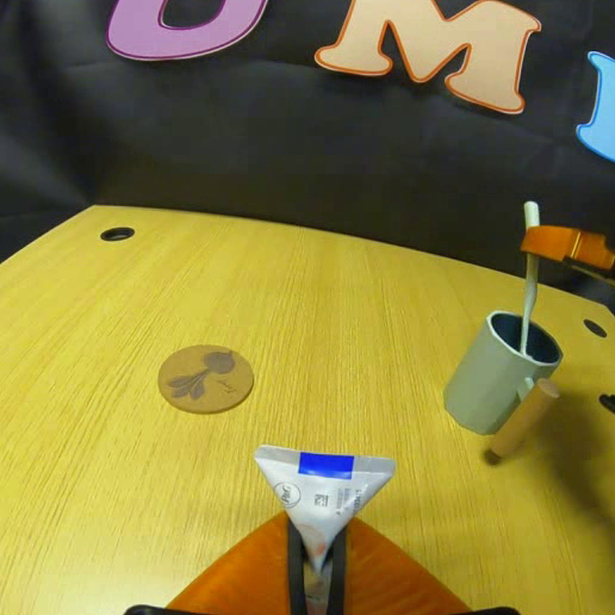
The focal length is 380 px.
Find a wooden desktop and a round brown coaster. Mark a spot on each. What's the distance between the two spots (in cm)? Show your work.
Wooden desktop: at (38, 463), depth ~ 21.8 cm
Round brown coaster: at (205, 379), depth ~ 31.5 cm
Gap across the image ~ 13.2 cm
Depth gap = 31.5 - 21.8 = 9.7 cm
Straight-line distance = sqrt(gap across the image**2 + depth gap**2) = sqrt(13.2**2 + 9.7**2) = 16.4 cm
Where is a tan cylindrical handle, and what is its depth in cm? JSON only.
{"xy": [523, 418], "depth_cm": 25.2}
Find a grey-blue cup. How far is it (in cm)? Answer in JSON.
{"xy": [497, 372], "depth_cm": 28.0}
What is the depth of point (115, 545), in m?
0.192
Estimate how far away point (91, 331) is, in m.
0.334
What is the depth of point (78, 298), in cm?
37.0
